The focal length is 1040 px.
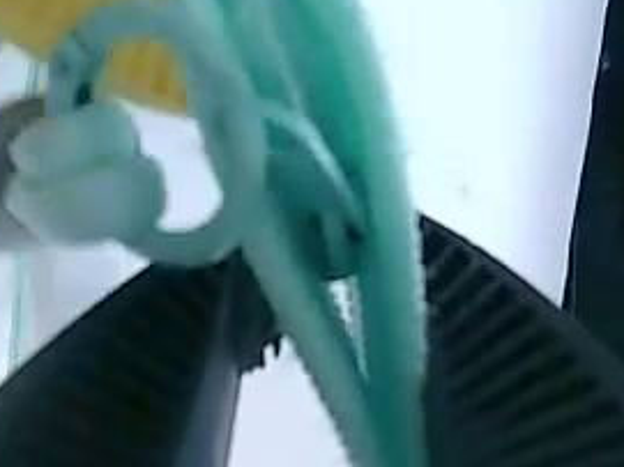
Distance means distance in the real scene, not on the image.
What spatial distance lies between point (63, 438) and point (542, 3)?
0.438 metres

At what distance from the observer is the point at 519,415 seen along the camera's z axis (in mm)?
97

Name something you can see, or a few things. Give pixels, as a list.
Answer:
- teal bead [84, 175]

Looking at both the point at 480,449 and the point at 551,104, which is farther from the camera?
the point at 551,104

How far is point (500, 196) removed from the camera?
491 millimetres

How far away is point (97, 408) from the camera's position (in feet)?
0.349

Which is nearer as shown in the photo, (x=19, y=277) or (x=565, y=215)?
(x=19, y=277)

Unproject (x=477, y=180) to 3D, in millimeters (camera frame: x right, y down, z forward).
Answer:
(77, -24, 476)

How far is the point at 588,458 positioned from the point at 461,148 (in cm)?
37.9

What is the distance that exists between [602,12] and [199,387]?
0.482m

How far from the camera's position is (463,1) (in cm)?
45.0

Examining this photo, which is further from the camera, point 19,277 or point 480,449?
point 19,277

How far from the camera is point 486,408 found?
9.9cm

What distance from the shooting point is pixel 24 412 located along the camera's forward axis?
4.14 inches

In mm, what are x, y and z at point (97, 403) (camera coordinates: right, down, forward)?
(-21, 16, 107)

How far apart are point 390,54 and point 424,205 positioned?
70 mm

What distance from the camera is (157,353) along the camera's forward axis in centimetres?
11.4

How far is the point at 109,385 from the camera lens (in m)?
0.109
